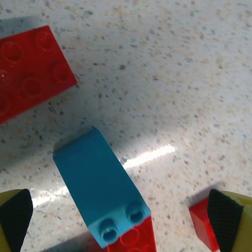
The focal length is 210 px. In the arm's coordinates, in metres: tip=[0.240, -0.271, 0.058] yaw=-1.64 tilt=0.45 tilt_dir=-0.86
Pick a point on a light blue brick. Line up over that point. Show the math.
Light blue brick: pixel (98, 189)
Where the gripper would land: (111, 188)
Gap right in the picture ≈ -0.006 m
Gap up in the picture ≈ 0.000 m
Picture right, in the arm's axes = (cos(yaw), sin(yaw)) = (cos(-1.64), sin(-1.64)) = (-0.069, -0.998)
Picture up, in the arm's axes = (-sin(yaw), cos(yaw)) = (0.998, -0.069)
Move = gap right × picture right + gap up × picture up = -0.006 × (-0.069, -0.998) + 0.000 × (0.998, -0.069) = (0.000, 0.006) m
Goal = tip + move = (0.240, -0.271) + (0.000, 0.006) = (0.240, -0.265) m
Distance to move = √(0.000² + 0.006²) = 0.006 m
Already lined up (within 0.02 m)? 0.006 < 0.02, so yes
